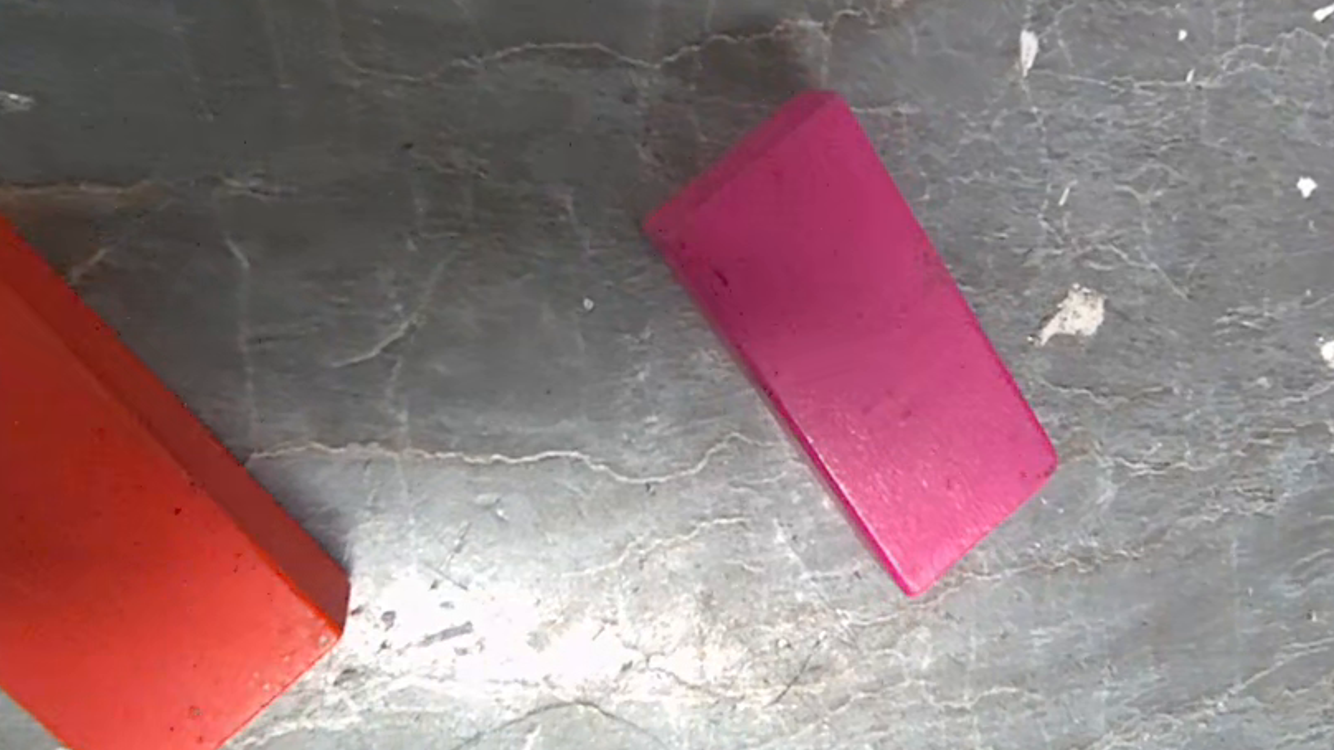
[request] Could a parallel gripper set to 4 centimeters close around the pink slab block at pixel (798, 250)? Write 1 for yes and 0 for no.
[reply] 1
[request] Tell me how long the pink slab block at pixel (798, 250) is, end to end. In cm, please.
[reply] 6.1
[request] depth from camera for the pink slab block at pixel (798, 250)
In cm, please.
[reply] 14.0
